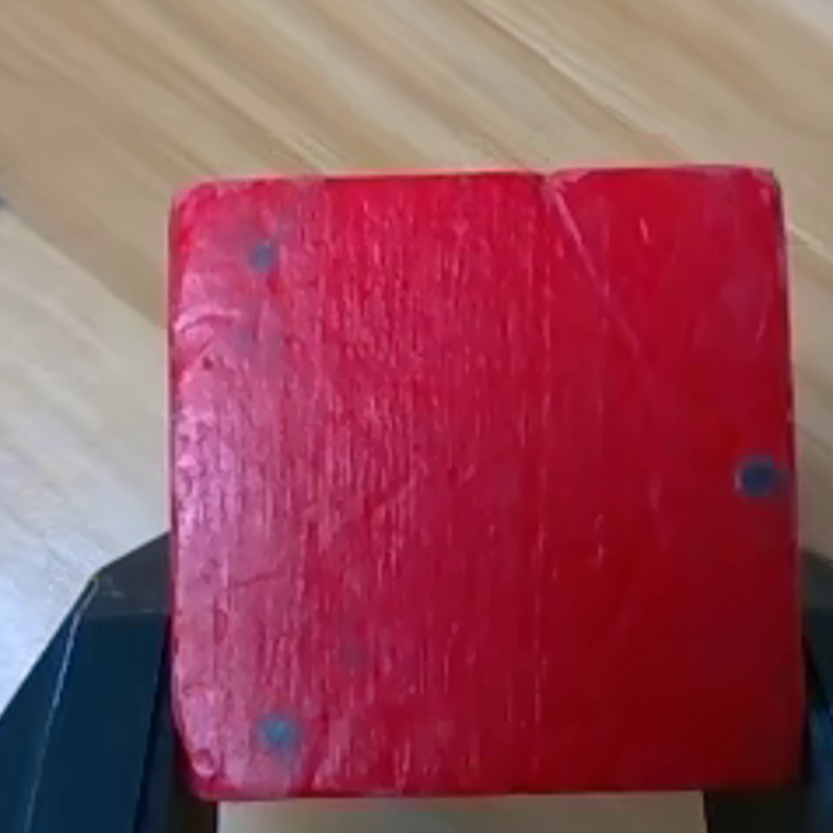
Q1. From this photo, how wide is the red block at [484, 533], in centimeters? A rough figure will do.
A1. The red block at [484, 533]: about 4 cm.

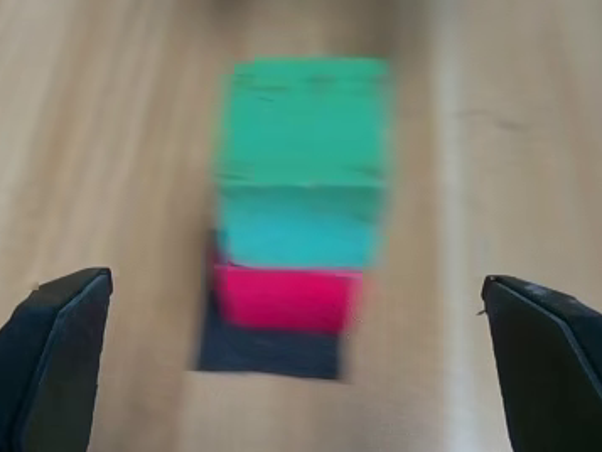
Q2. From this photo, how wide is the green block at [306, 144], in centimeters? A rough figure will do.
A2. The green block at [306, 144]: about 4 cm.

